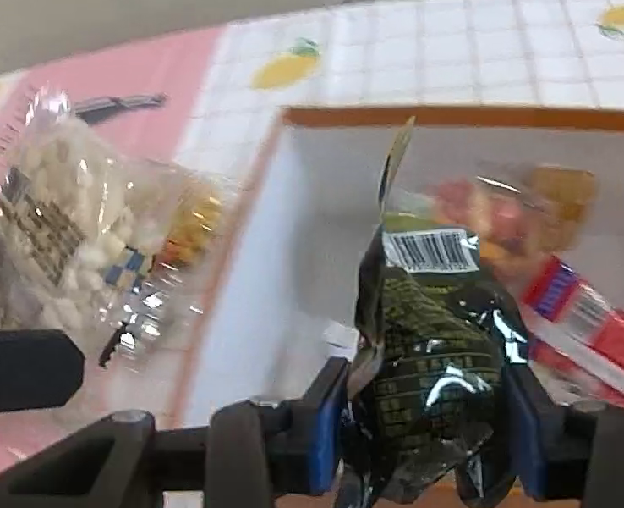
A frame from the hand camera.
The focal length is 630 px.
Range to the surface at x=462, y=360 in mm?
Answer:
125 mm
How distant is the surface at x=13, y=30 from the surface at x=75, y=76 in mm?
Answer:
260 mm
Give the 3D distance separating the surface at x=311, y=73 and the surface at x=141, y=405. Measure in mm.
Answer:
347 mm
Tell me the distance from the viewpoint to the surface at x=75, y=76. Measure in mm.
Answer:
713 mm
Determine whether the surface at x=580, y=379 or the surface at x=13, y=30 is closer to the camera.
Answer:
The surface at x=580, y=379
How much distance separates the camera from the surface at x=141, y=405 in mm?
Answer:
419 mm
